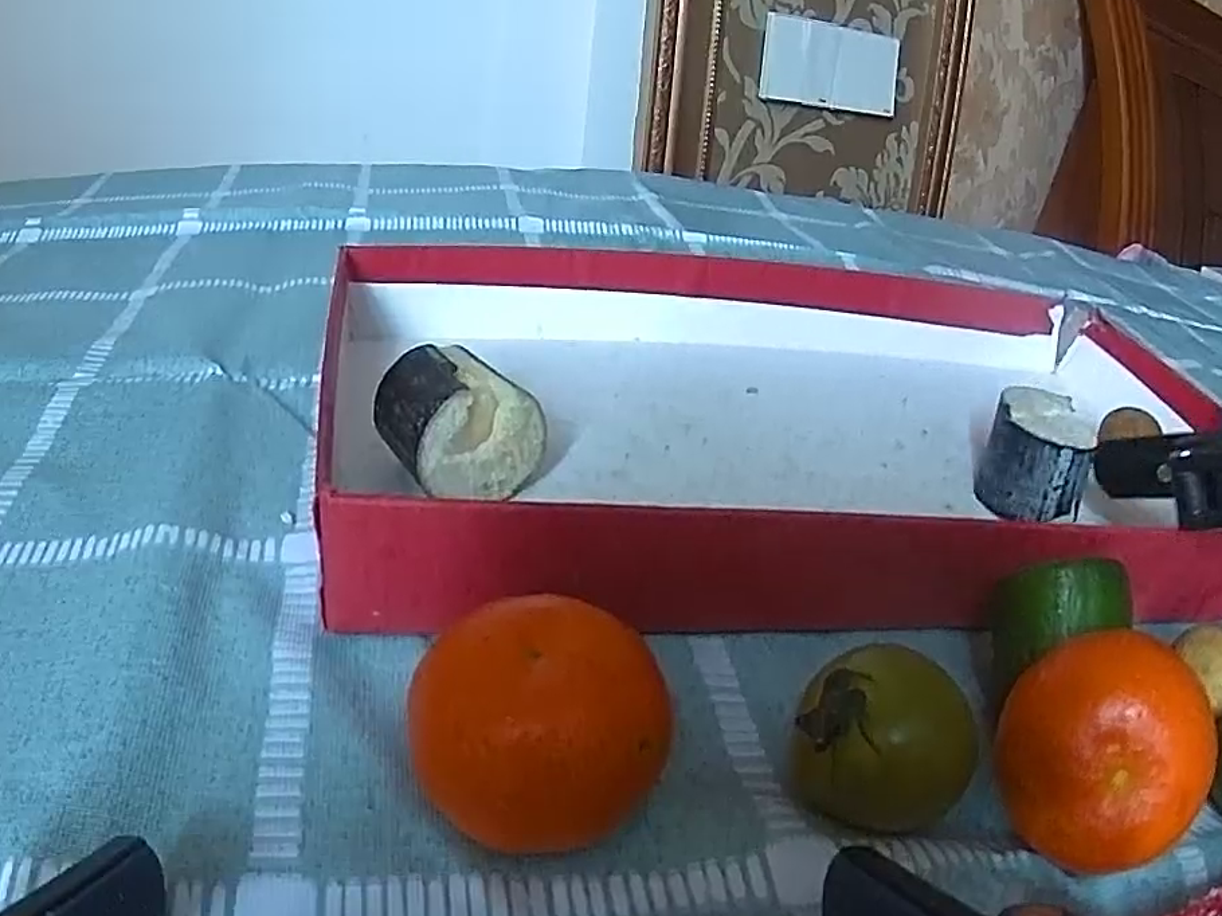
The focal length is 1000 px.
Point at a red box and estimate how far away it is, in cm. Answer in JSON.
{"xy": [861, 368], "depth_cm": 36.1}
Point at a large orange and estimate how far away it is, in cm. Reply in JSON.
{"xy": [540, 708], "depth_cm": 15.0}
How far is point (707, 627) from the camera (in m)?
0.217
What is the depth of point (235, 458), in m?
0.274
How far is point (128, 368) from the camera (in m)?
0.324
